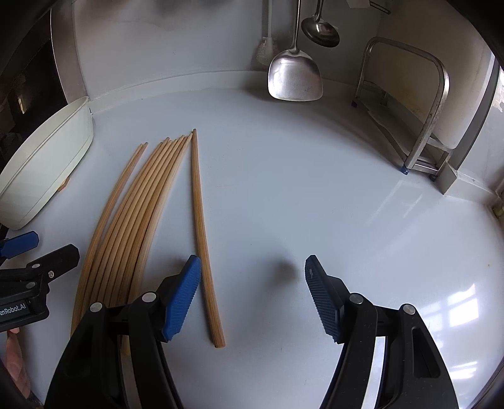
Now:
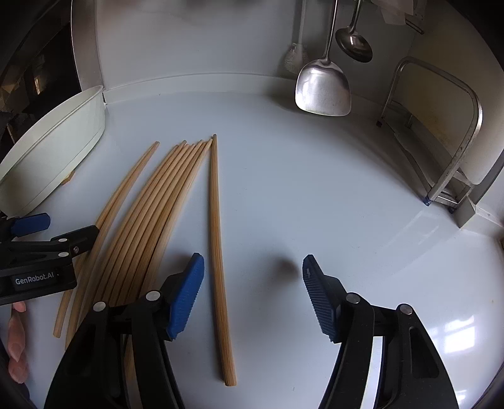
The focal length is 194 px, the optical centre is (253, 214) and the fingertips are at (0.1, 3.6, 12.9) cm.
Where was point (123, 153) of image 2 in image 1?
[113, 156]
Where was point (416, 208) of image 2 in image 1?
[396, 178]
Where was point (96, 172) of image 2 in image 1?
[90, 177]
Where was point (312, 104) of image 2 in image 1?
[284, 92]
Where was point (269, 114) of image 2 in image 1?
[244, 106]
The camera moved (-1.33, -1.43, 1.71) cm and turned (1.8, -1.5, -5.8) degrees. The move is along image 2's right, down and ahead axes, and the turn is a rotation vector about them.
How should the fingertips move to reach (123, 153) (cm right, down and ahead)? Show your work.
Same point in image 1: (113, 156)
Lens distortion: too large to triangulate
Depth ≈ 19.8 cm
Right of the camera ≈ -16.6 cm
Down from the camera ≈ -7.9 cm
From the fingertips = (right, down, depth) − fingertips = (-16.6, -7.9, 19.8) − (0.1, 3.6, 12.9) = (-16.7, -11.5, 6.9) cm
Would the fingertips close on that exact spot? no
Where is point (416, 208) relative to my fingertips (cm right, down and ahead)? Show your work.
Same point in image 1: (396, 178)
Lens distortion: too large to triangulate
Depth ≈ 16.9 cm
Right of the camera ≈ 19.3 cm
Down from the camera ≈ -0.8 cm
From the fingertips = (right, down, depth) − fingertips = (19.3, -0.8, 16.9) − (0.1, 3.6, 12.9) = (19.2, -4.4, 4.0) cm
Would the fingertips close on that exact spot? no
